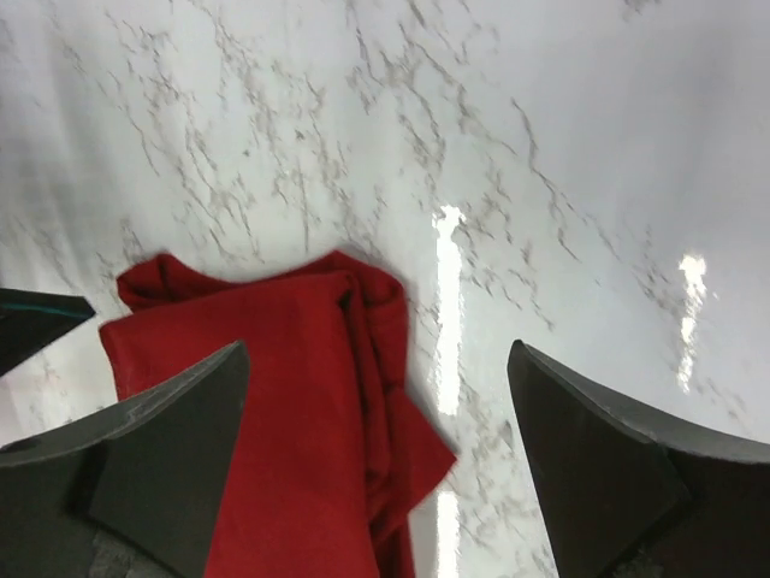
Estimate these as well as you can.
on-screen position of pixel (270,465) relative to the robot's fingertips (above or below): Below.
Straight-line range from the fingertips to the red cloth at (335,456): 11 centimeters.
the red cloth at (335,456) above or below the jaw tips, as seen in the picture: Below.
